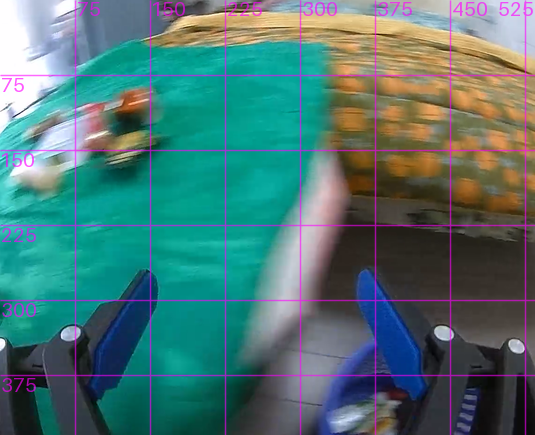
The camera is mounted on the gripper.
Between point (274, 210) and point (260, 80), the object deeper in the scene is point (260, 80).
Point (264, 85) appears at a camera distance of 43.6 cm.
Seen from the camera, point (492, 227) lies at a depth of 54.4 cm.
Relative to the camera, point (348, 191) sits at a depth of 49.9 cm.
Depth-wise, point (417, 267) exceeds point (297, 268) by 54.2 cm.
